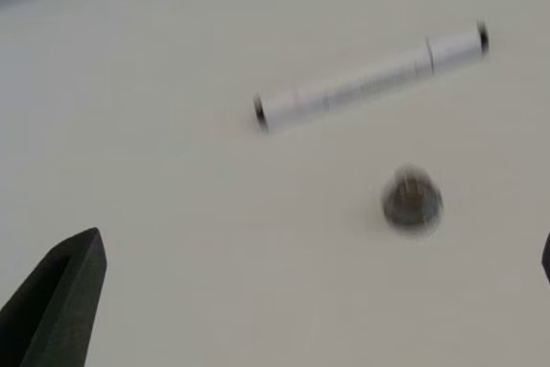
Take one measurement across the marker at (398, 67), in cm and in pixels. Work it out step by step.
Actual size ~ 16.2 cm
Opposite edges: (256, 115), (488, 37)
Size in the image = sqrt((488 - 256)**2 + (115 - 37)**2) = 245 px
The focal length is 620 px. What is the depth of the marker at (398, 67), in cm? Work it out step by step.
Depth = focal length * actual size / size in the image = 620 * 16.2 / 245 = 41.0 cm
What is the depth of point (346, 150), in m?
0.408
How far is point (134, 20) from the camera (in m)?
0.483
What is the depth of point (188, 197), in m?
0.427
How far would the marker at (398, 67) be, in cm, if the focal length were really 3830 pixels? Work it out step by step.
Depth = focal length * actual size / size in the image = 3830 * 16.2 / 245 = 253.2 cm
